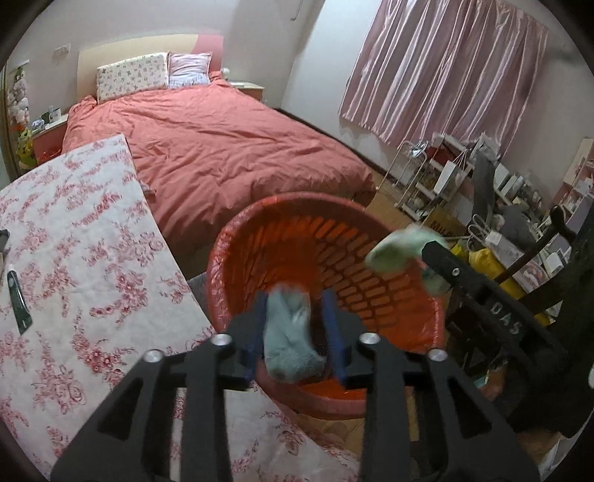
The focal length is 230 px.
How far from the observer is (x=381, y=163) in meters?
2.237

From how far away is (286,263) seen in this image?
373 millimetres

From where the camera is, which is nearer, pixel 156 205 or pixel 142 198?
pixel 142 198

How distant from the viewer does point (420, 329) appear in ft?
0.813

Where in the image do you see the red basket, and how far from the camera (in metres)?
(230, 252), 0.220 metres

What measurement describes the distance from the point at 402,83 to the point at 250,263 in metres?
2.316

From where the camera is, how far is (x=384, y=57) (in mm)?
1597

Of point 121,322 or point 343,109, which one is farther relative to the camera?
point 343,109

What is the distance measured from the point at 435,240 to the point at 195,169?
2.397 ft

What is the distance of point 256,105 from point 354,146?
1387 mm

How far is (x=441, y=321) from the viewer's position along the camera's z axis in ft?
0.736

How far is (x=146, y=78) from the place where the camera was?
1.217 metres

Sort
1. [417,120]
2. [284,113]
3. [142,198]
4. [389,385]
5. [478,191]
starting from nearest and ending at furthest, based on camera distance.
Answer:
[389,385] < [142,198] < [478,191] < [417,120] < [284,113]

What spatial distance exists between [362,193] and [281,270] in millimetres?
982

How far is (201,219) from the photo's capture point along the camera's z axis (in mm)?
587

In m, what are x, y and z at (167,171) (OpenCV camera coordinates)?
(-0.428, -0.237, 0.644)

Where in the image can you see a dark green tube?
[17, 300]

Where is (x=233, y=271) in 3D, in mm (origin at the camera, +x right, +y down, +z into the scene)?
(-65, 30, 231)

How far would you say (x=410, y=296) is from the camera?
0.290 m
